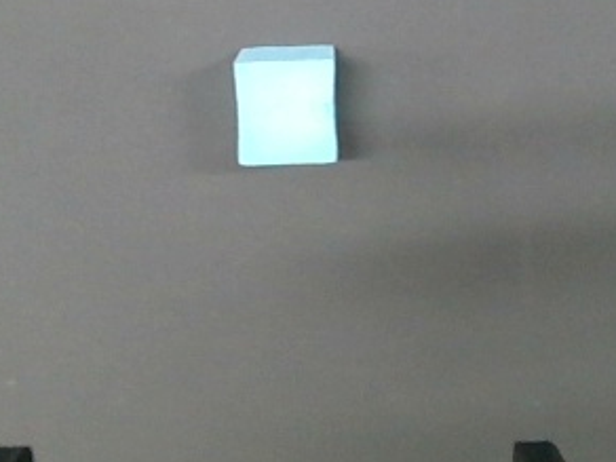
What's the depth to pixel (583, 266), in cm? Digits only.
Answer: 56.3
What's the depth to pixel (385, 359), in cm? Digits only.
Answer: 59.2
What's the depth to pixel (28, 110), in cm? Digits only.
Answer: 54.1
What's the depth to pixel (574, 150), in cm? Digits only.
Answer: 53.6
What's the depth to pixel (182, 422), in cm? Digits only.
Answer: 61.6
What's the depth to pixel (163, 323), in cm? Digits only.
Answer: 59.0
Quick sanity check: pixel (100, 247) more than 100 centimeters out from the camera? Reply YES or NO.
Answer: NO
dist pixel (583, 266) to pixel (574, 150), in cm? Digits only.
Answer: 8.4
